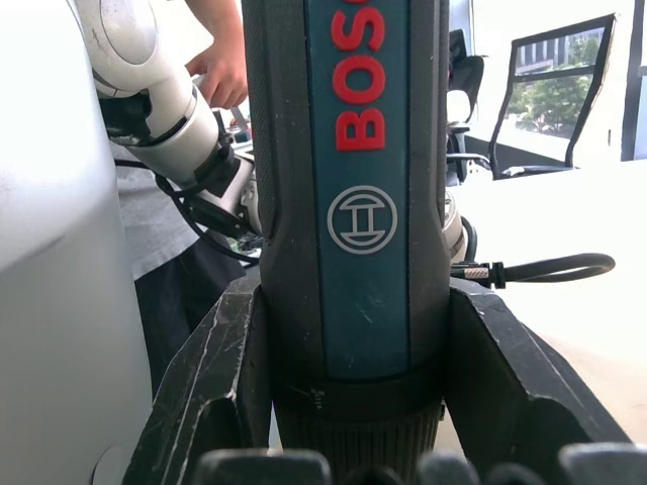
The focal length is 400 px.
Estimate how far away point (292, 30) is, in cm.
6.1
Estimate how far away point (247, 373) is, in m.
0.062
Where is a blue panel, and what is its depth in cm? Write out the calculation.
Location: (353, 201)
Edge pixels: (315, 189), (406, 189)
Size in pixels = 406 - 315 = 91 px
Real size ~ 1.5 cm
Distance = focal length * real size / size in pixels = 400 * 1.5 / 91 = 6.6 cm
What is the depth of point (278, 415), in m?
0.085
